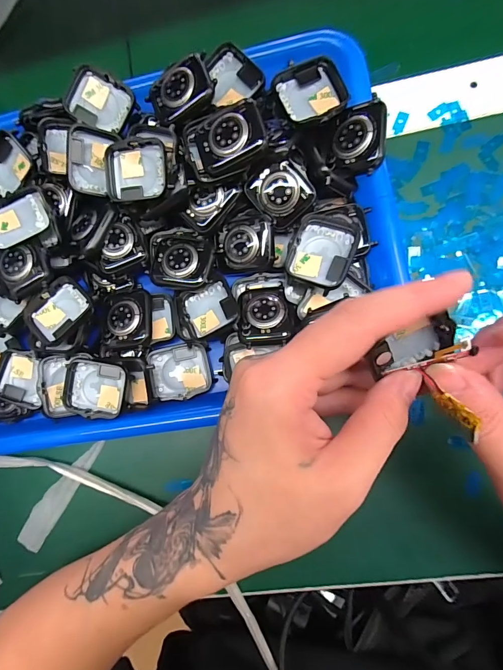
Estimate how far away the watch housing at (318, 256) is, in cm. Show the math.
Opposite edges: (336, 216), (308, 285)
True size ≈ 4.7 cm
Apparent size = √((336 − 308)² + (285 − 216)²) = 74 px
Focal length ≈ 360 px
Distance = focal length × true size / apparent size = 360 × 4.7 / 74 = 22.9 cm
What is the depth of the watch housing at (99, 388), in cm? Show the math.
Opposite edges: (64, 388), (125, 388)
True size ≈ 4.2 cm
Apparent size = 125 − 64 = 61 px
Distance = focal length × true size / apparent size = 360 × 4.2 / 61 = 24.8 cm
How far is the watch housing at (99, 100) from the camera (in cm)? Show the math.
Opposite edges: (70, 86), (131, 114)
True size ≈ 4.7 cm
Apparent size = √((131 − 70)² + (114 − 86)²) = 67 px
Distance = focal length × true size / apparent size = 360 × 4.7 / 67 = 25.3 cm
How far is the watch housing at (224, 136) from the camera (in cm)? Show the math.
Opposite edges: (185, 159), (264, 127)
True size ≈ 5.3 cm
Apparent size = √((264 − 185)² + (159 − 127)²) = 85 px
Distance = focal length × true size / apparent size = 360 × 5.3 / 85 = 22.4 cm
